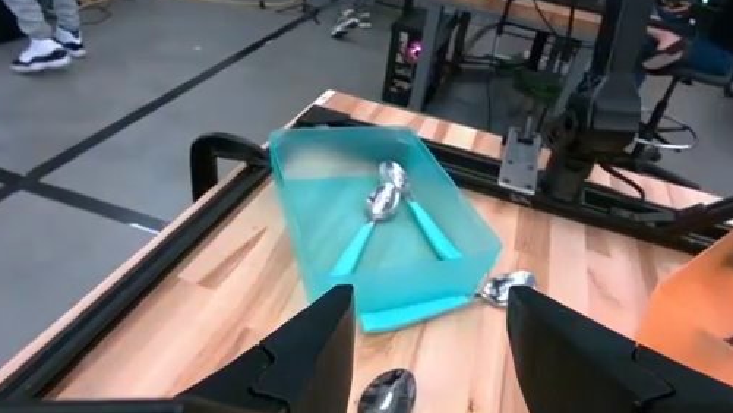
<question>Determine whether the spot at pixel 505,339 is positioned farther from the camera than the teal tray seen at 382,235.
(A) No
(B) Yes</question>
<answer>A</answer>
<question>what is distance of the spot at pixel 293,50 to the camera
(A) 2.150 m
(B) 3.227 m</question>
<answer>B</answer>
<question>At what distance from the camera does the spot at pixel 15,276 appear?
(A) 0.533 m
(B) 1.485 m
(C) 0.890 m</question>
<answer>B</answer>
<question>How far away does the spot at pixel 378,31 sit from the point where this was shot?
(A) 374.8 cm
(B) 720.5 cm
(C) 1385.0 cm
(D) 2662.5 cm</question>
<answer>A</answer>
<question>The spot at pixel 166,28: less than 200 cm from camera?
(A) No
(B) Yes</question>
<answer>A</answer>
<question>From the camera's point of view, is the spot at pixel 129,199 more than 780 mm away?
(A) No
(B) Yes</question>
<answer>B</answer>
